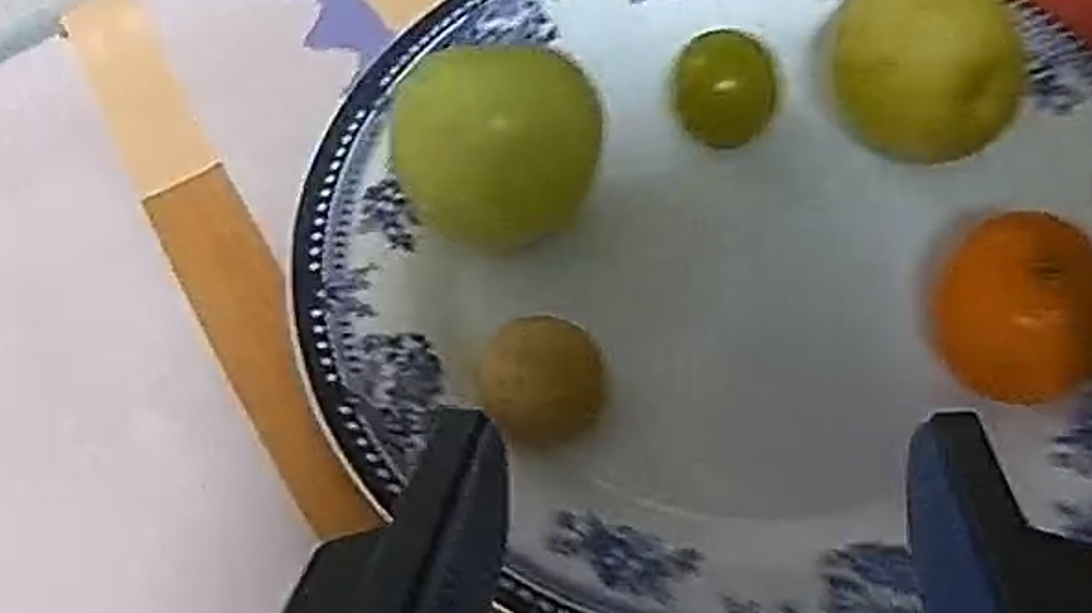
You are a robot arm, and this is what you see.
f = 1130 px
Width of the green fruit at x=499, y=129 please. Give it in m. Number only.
0.05

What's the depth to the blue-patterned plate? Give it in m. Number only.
0.22

